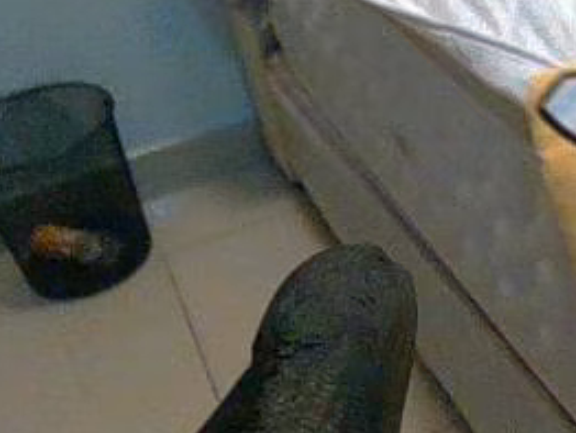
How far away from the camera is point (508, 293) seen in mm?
711

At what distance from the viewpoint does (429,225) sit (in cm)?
85.9

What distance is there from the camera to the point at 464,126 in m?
0.690

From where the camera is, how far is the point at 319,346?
78 millimetres

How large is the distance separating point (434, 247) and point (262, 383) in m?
0.805

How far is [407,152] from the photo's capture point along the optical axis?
0.855 m

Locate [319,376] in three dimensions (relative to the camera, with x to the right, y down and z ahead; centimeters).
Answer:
(0.3, 1.3, 7.3)

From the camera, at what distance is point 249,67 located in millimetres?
1472

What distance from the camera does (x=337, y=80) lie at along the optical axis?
1011mm

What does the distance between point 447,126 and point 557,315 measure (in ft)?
0.614

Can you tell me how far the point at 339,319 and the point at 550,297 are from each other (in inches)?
22.91

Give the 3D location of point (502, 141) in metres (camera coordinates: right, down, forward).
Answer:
(0.153, -0.053, 0.629)

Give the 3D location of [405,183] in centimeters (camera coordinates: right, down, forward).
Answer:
(11.8, -3.3, 89.6)

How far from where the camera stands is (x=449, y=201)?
2.548 feet

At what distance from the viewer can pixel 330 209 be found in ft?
4.254
